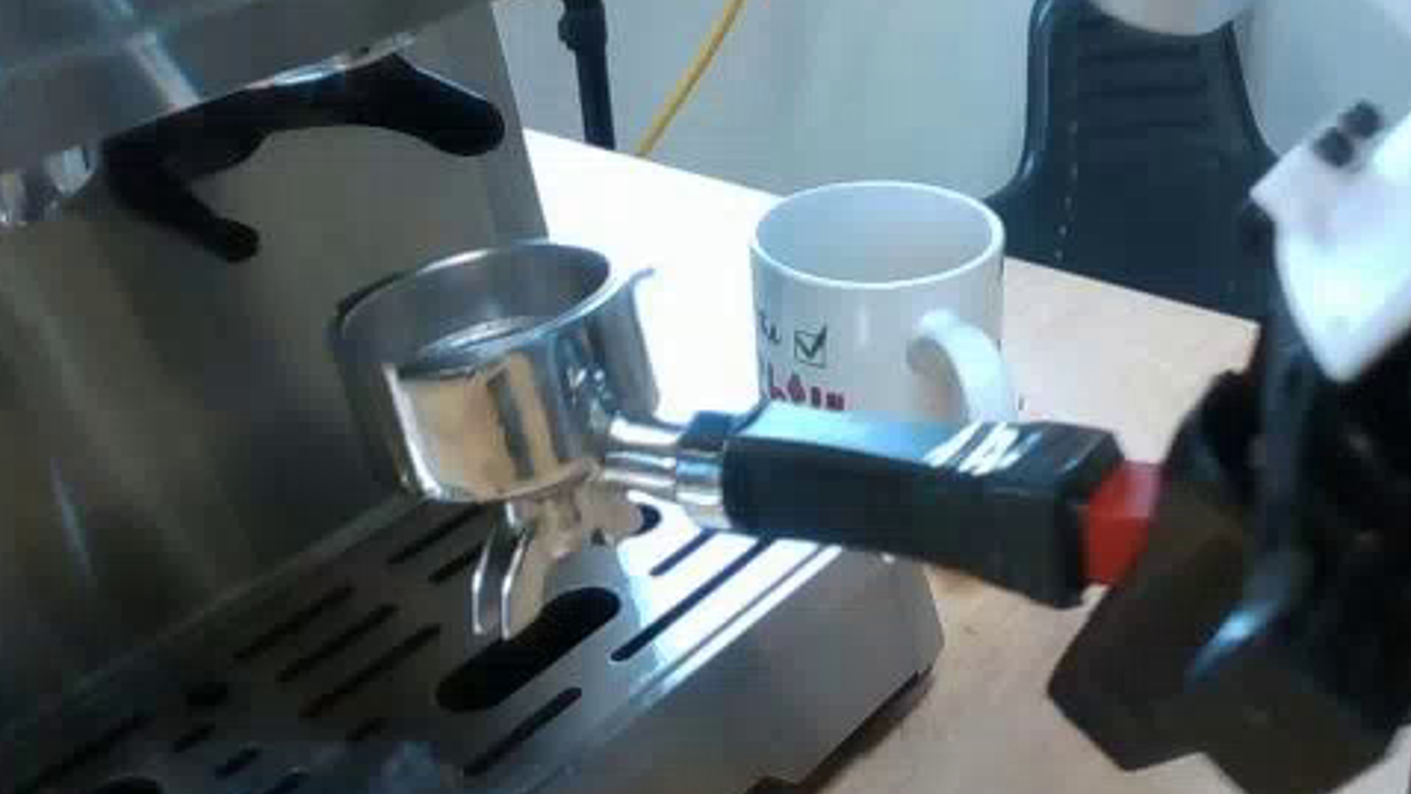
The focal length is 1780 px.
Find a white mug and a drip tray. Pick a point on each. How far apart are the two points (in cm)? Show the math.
White mug: at (869, 314), depth ≈ 53.8 cm
Drip tray: at (698, 668), depth ≈ 43.6 cm
Gap across the image ≈ 10.3 cm
Depth gap = 53.8 − 43.6 = 10.2 cm
Total distance = √(gap across the image² + depth gap²) = √(10.3² + 10.2²) = 14.5 cm
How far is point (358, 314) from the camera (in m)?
0.38
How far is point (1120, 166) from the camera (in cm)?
121.0
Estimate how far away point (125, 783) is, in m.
0.41
